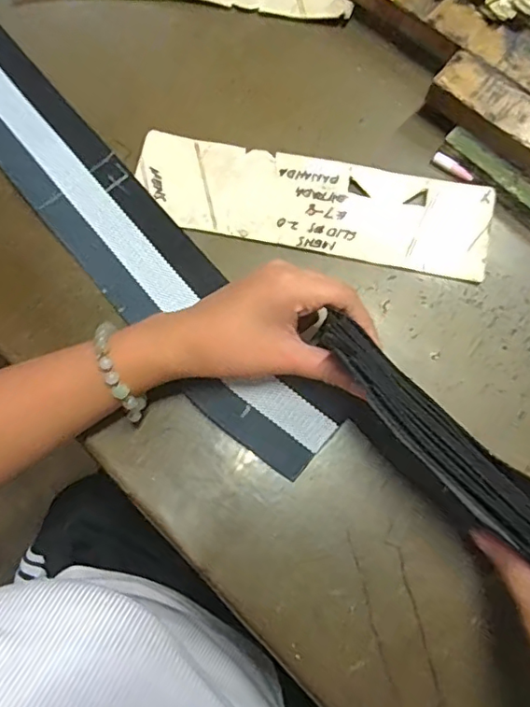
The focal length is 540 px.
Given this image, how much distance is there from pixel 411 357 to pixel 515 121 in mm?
186

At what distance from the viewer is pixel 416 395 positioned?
30.7 cm

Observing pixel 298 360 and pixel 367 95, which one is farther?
pixel 367 95

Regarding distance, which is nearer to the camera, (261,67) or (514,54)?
(514,54)

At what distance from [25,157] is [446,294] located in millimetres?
343

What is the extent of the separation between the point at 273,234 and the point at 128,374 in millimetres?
160

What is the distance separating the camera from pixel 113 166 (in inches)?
16.17

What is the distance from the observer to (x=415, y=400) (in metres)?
0.306

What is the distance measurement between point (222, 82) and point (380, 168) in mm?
155

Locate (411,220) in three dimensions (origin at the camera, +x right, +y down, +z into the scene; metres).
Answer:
(0.112, -0.101, 0.408)

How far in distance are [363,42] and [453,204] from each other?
0.538ft

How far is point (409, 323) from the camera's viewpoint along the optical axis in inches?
15.46

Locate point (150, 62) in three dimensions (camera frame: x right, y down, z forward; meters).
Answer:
(-0.098, -0.249, 0.448)

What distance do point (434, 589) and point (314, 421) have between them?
0.129 m

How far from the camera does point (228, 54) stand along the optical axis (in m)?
0.447

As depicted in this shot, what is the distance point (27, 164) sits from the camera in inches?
16.38

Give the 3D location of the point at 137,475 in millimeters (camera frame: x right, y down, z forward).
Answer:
(-86, 82, 365)

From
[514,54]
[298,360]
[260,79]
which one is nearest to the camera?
[298,360]

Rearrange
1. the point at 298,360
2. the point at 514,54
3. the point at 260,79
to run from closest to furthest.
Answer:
the point at 298,360
the point at 514,54
the point at 260,79

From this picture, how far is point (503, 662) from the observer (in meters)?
0.340

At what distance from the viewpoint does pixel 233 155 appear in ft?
1.377

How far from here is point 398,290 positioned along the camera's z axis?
1.307ft
